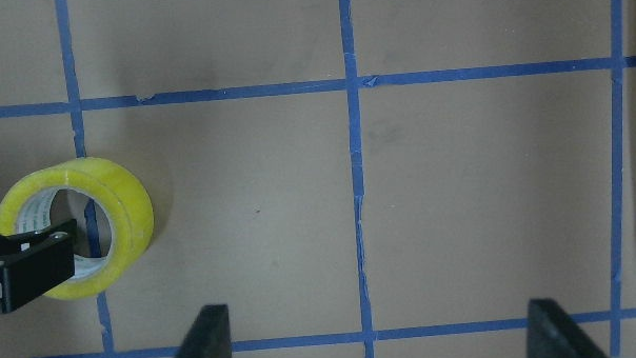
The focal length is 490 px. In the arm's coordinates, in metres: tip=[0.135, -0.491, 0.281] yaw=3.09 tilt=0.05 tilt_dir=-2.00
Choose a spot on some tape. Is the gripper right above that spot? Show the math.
Tape: at (118, 193)
Spot straight below the gripper: (347, 179)
Offset right in the picture ~ -0.189 m
Offset up in the picture ~ 0.001 m
Picture right, in the arm's axes = (cos(yaw), sin(yaw)) = (cos(3.09), sin(3.09)) = (-0.999, 0.052)
Picture up, in the arm's axes = (-sin(yaw), cos(yaw)) = (-0.052, -0.999)
Move = offset right * picture right + offset up * picture up = -0.189 * (-0.999, 0.052) + 0.001 * (-0.052, -0.999) = (0.189, -0.011) m
New position = tip + move = (0.135, -0.491) + (0.189, -0.011) = (0.324, -0.502) m
Length of the move = sqrt(0.189**2 + (-0.011)**2) = 0.189 m
Lined up (within 0.02 m)? 0.189 >= 0.02, so no
